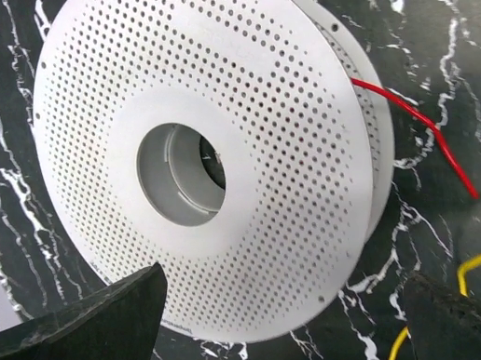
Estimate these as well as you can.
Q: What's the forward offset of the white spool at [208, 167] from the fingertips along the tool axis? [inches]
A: ~5.0 in
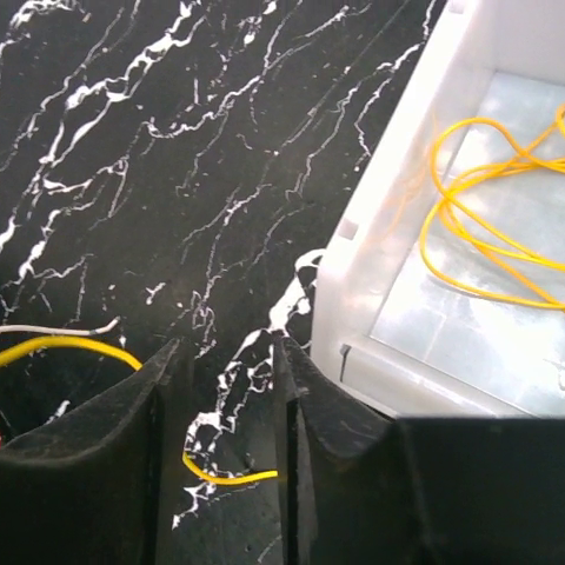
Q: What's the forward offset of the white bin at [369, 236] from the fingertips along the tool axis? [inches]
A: ~1.9 in
